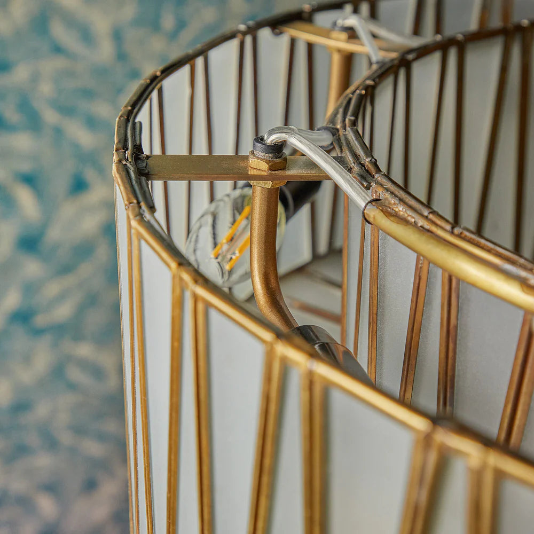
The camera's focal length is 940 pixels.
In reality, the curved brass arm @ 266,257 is 1 cm wide.
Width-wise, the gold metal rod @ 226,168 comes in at 1 cm.
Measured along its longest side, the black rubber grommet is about 1 cm.
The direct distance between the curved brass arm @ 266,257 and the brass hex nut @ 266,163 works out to 5 cm.
